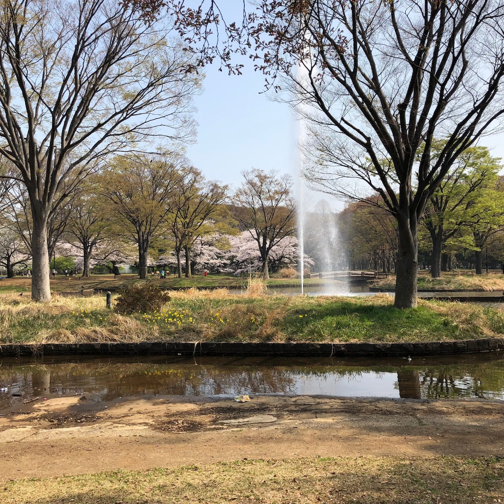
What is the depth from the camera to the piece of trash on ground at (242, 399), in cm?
586.7
